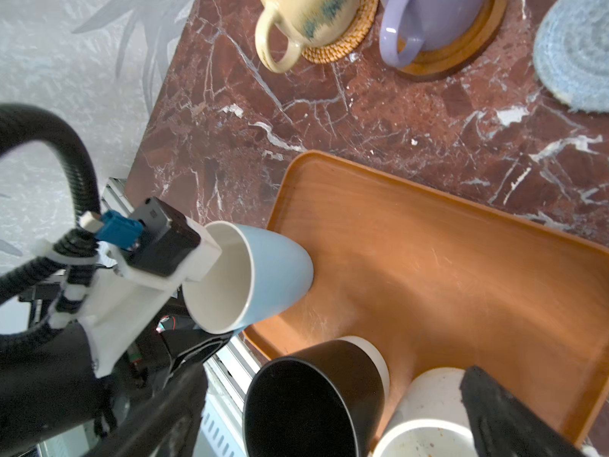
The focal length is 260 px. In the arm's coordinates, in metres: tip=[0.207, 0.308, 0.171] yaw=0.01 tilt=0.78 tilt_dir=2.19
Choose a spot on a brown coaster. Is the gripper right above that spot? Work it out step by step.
Brown coaster: at (326, 54)
Where the gripper would land: (414, 313)
Gap right in the picture ~ -0.084 m
Gap up in the picture ~ 0.271 m
Picture right, in the arm's axes = (cos(yaw), sin(yaw)) = (cos(0.01), sin(0.01)) = (1.000, 0.010)
Picture up, in the arm's axes = (-sin(yaw), cos(yaw)) = (-0.010, 1.000)
Move = gap right * picture right + gap up * picture up = -0.084 * (1.000, 0.010) + 0.271 * (-0.010, 1.000) = (-0.087, 0.270) m
Goal = tip + move = (0.207, 0.308) + (-0.087, 0.270) = (0.120, 0.578) m
Distance to move = sqrt((-0.087)**2 + 0.270**2) = 0.284 m
Lined up (within 0.02 m)? 0.284 >= 0.02, so no
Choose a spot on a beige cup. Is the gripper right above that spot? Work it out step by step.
Beige cup: at (313, 23)
Where the gripper would land: (414, 313)
Gap right in the picture ~ -0.068 m
Gap up in the picture ~ 0.258 m
Picture right, in the arm's axes = (cos(yaw), sin(yaw)) = (cos(0.01), sin(0.01)) = (1.000, 0.010)
Picture up, in the arm's axes = (-sin(yaw), cos(yaw)) = (-0.010, 1.000)
Move = gap right * picture right + gap up * picture up = -0.068 * (1.000, 0.010) + 0.258 * (-0.010, 1.000) = (-0.071, 0.257) m
Goal = tip + move = (0.207, 0.308) + (-0.071, 0.257) = (0.136, 0.565) m
Distance to move = sqrt((-0.071)**2 + 0.257**2) = 0.267 m
Lined up (within 0.02 m)? 0.267 >= 0.02, so no
